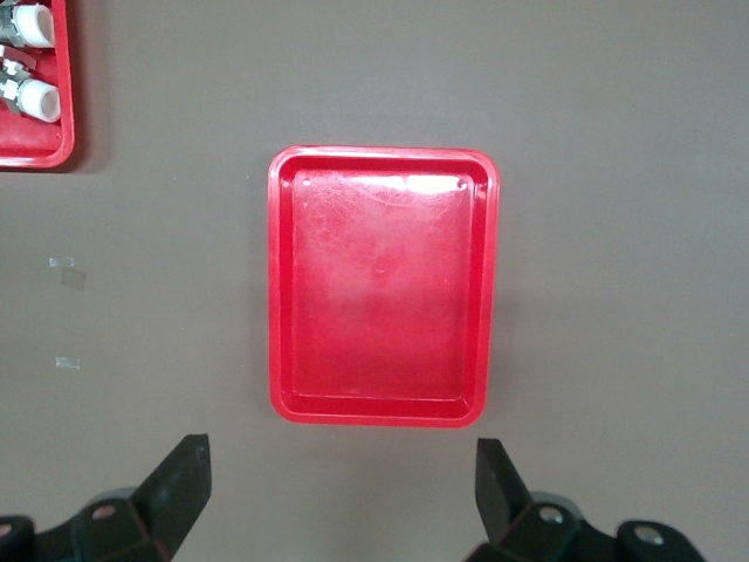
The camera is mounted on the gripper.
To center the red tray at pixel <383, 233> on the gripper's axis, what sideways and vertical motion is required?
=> 22 millimetres to the right, 74 millimetres up.
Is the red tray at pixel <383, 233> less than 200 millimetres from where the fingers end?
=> No.
